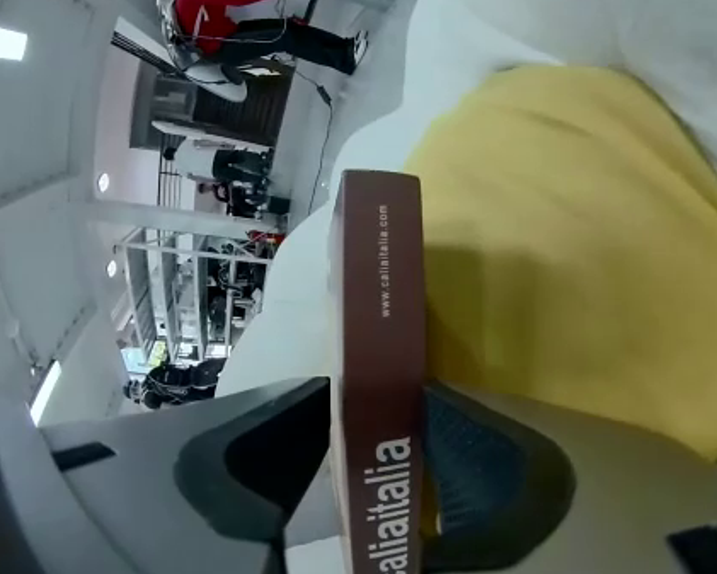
The spot at <292, 314> and the spot at <210, 264>: how much farther off is the second one, in m? Leave out the unit.

2.772

Give me the range from the camera to the spot at <133, 304>. Answer in m. Leave out the unit.

2.732

Is the spot at <448, 132> more than 0.078 metres from where the picture was taken? Answer yes or no.

Yes.

Is the spot at <305, 336> or is the spot at <389, 33> the farther one from the camera?

spot at <389, 33>

How far is the spot at <252, 285> from where the picture was taken, in m? Leave out the unit.

3.388

